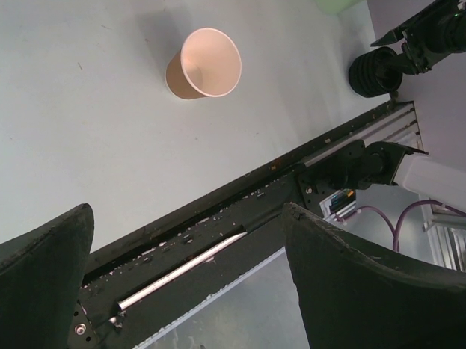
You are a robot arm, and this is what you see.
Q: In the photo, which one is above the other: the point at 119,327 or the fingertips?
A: the fingertips
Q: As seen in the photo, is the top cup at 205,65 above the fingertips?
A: yes
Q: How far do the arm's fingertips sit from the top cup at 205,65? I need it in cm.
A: 37.8 cm
